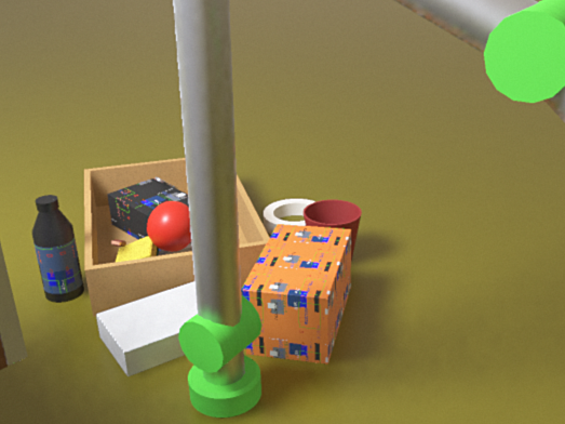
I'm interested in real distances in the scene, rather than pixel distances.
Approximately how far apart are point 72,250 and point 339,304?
387mm

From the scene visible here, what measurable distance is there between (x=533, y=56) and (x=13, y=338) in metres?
0.384

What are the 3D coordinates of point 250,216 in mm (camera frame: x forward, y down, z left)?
(1102, 8, 51)

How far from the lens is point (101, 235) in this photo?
1.203 meters

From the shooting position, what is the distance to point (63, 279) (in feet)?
3.296

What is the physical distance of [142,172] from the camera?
1.304m

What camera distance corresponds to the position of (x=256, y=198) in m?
1.329

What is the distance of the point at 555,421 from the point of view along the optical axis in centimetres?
76.5

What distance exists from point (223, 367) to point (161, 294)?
217 millimetres

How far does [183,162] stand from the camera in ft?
4.316

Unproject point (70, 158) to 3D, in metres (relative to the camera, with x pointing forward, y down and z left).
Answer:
(1.551, -0.117, 0.464)

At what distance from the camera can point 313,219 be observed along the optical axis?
3.641 feet

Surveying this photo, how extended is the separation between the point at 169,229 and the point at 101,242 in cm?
20.3

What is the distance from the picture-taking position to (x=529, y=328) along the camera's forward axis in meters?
0.924

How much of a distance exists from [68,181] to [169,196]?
343 millimetres

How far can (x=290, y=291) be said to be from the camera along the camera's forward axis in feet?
2.769

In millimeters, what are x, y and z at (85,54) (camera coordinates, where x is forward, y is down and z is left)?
(2471, -546, 684)
